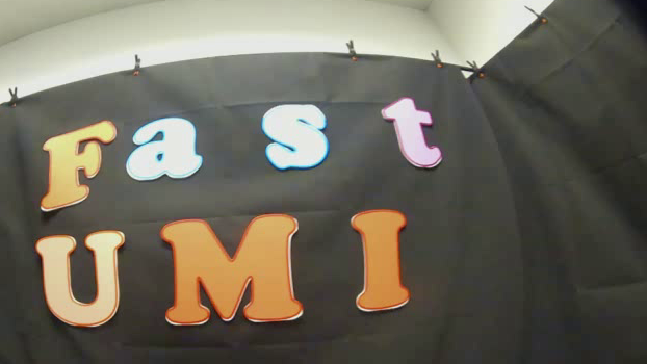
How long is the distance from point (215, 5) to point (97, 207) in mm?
1512

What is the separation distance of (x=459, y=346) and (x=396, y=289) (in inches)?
12.79

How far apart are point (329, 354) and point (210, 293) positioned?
1.292 ft

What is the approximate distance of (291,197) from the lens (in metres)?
1.031

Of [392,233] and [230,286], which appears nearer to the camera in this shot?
[230,286]

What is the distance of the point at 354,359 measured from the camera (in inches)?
33.51

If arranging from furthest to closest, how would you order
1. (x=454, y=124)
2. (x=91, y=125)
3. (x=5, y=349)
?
(x=454, y=124), (x=91, y=125), (x=5, y=349)

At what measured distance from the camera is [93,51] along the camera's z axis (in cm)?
139.6

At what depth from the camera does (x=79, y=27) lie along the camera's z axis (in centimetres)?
148.4

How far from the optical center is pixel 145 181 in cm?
99.1

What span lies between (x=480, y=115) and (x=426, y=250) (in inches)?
30.29

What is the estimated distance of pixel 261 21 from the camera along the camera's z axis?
65.13 inches

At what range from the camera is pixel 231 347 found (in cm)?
79.5

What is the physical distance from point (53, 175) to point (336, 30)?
5.176 feet

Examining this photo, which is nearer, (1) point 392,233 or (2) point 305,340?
(2) point 305,340

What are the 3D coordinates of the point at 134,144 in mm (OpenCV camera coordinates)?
(-637, -180, 1059)

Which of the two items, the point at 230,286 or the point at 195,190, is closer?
the point at 230,286

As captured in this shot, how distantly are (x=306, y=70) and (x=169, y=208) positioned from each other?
836mm

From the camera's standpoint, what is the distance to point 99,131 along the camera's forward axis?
1.064m

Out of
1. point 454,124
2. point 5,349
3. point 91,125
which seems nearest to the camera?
point 5,349

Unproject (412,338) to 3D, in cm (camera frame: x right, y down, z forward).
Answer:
(29.8, 50.9, 91.0)

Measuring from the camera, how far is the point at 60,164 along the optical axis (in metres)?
0.976

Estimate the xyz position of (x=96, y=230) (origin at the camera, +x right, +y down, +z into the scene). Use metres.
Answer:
(-0.696, 0.147, 0.877)
